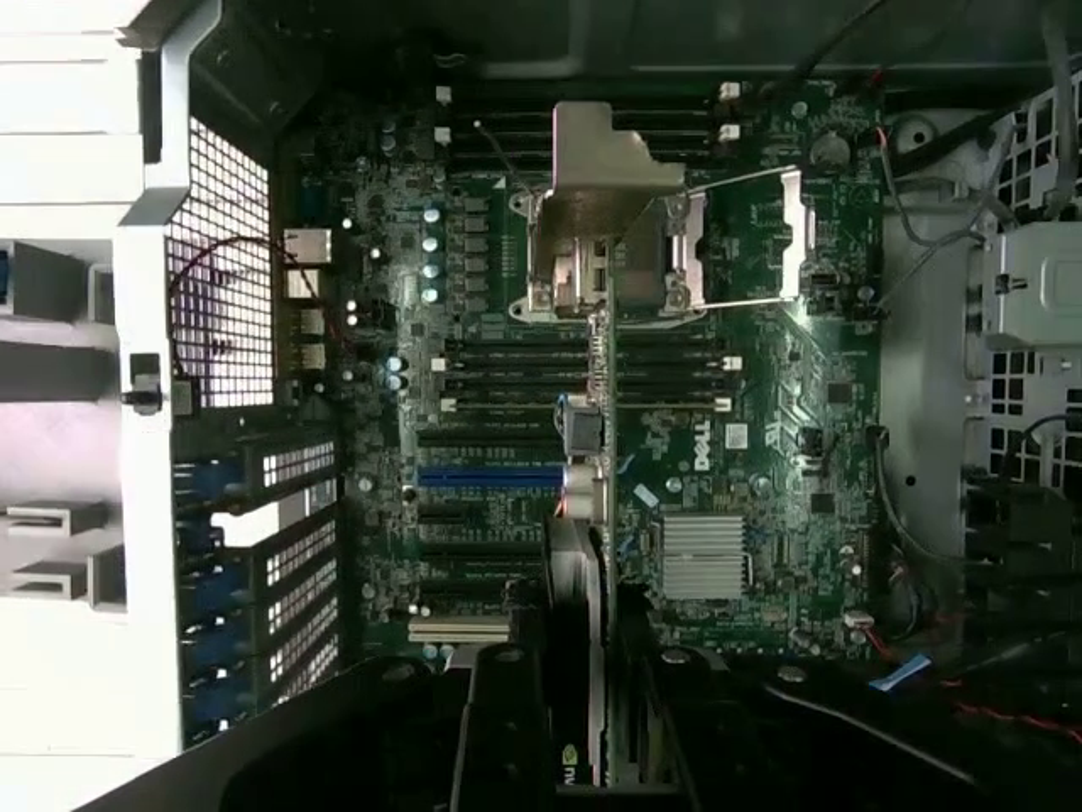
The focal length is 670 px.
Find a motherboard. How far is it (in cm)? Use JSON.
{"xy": [746, 376], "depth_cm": 34.9}
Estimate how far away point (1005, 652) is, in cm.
29.8
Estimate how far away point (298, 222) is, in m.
0.343
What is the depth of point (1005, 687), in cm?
31.0
